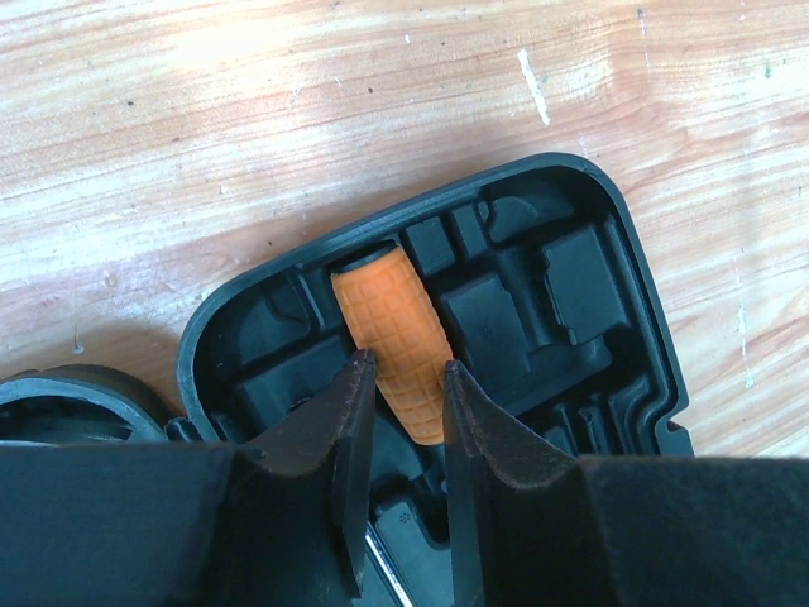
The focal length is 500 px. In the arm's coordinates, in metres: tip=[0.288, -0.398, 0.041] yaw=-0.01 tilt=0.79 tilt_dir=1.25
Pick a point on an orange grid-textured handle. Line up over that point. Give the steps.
Orange grid-textured handle: at (386, 323)
Going straight down, the gripper lands at: (409, 369)
Gap right in the image: about -0.009 m
Gap up in the image: about 0.015 m
Image right, in the arm's axes = (cos(yaw), sin(yaw)) = (cos(-0.01), sin(-0.01)) = (1.000, -0.010)
Image up, in the arm's axes = (-sin(yaw), cos(yaw)) = (0.010, 1.000)
Move = gap right * image right + gap up * image up = -0.009 * (1.000, -0.010) + 0.015 * (0.010, 1.000) = (-0.009, 0.015) m
New position = tip + move = (0.288, -0.398) + (-0.009, 0.015) = (0.279, -0.383) m
Length of the move = sqrt((-0.009)^2 + 0.015^2) = 0.017 m
Lined up to begin with (within 0.02 m)? 0.017 < 0.02, so yes
